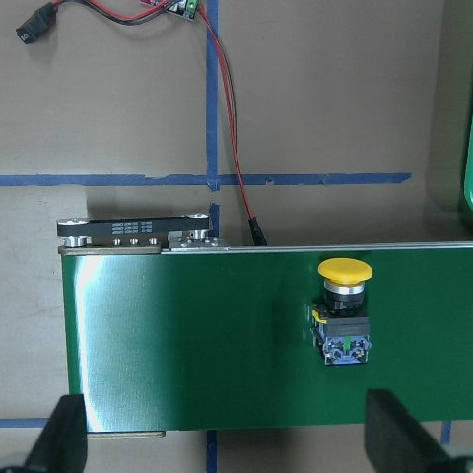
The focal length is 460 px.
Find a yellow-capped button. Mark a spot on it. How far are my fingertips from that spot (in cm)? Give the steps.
Where the fingertips would meet: at (221, 401), depth ≈ 16.0 cm
Yellow-capped button: at (344, 271), depth ≈ 34.4 cm
Ahead = object depth − fingertip depth = 34.4 − 16.0 = 18.4 cm
Right of the fingertips ≈ 10.6 cm
Down from the fingertips ≈ -3.1 cm
Total distance = √(ahead² + right² + down²) = √(18.4² + 10.6² + (-3.1)²) = 21.5 cm
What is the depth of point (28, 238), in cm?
42.8
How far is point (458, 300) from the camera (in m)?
0.37
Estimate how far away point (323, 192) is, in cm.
42.8
